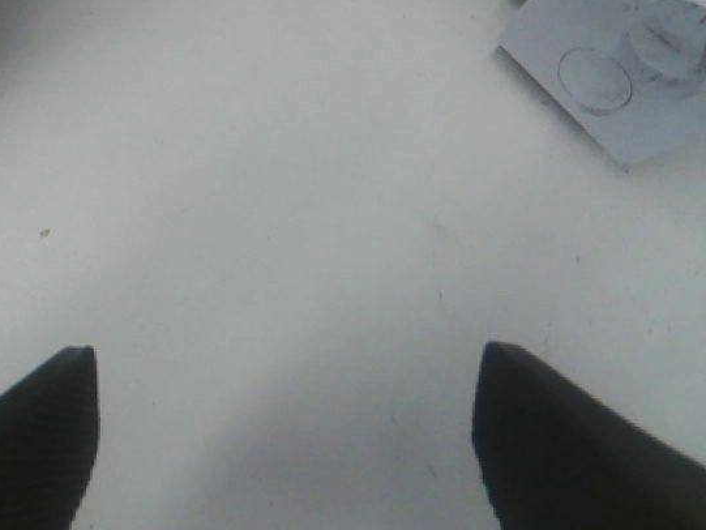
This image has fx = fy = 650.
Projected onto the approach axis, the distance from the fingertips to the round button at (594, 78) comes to 20.3 centimetres.
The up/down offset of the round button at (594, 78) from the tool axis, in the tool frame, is 2.6 centimetres up.
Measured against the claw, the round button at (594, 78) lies right.
